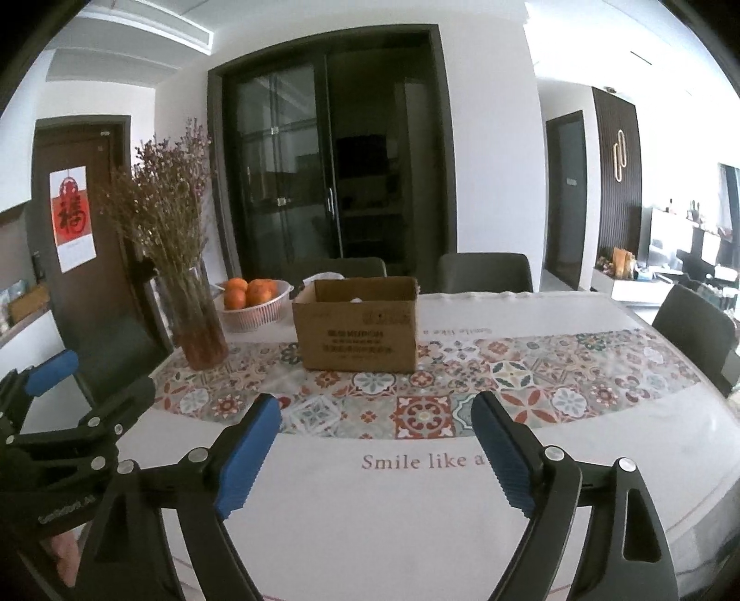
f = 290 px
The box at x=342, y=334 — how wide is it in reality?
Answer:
Probably around 22.7 centimetres.
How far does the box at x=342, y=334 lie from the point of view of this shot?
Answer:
Maybe 52.7 centimetres.
